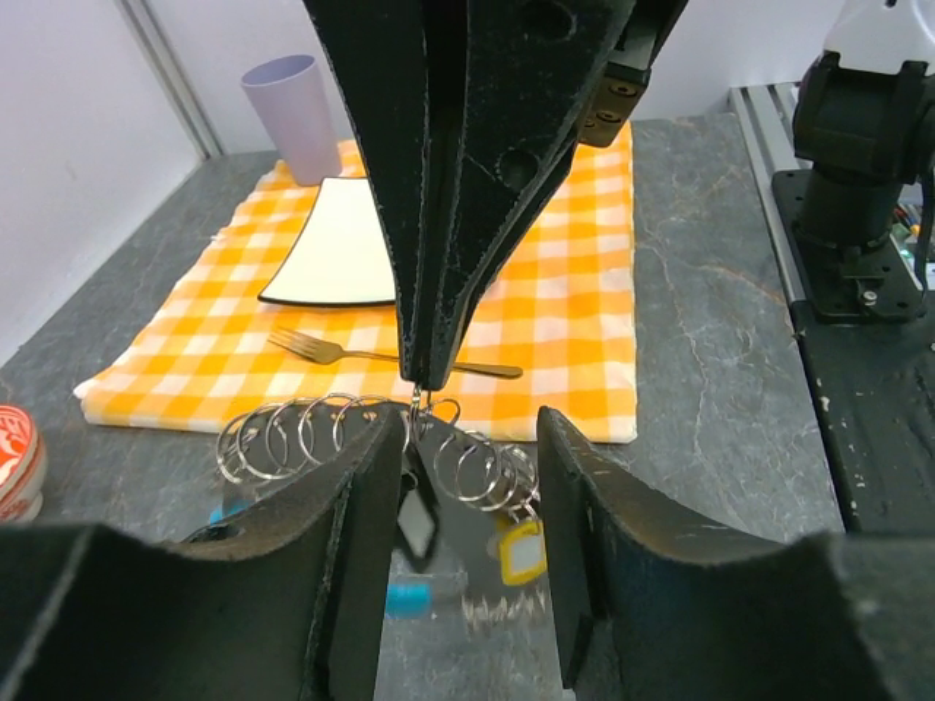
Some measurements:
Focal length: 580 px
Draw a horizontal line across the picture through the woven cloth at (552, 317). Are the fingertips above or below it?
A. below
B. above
A
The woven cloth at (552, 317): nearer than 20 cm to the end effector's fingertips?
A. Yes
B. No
B
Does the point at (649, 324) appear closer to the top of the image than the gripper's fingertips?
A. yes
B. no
A
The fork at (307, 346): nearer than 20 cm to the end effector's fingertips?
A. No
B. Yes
A
